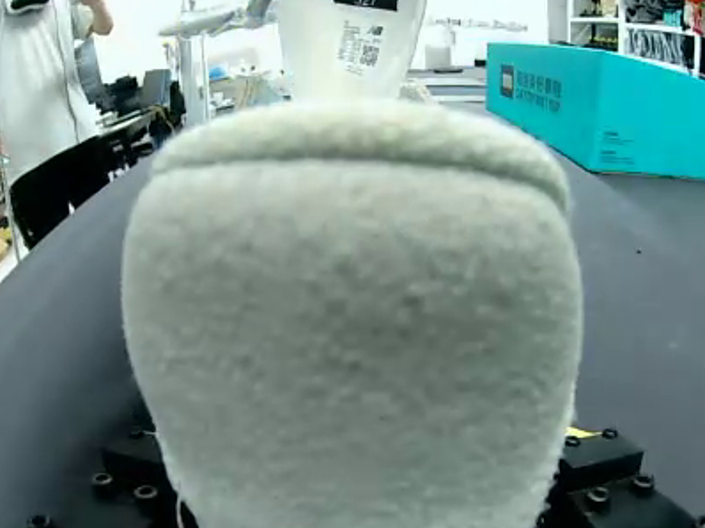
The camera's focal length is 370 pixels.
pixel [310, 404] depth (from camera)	2 inches
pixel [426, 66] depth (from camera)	69 inches
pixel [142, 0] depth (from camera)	101 inches
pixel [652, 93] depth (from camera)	11 inches
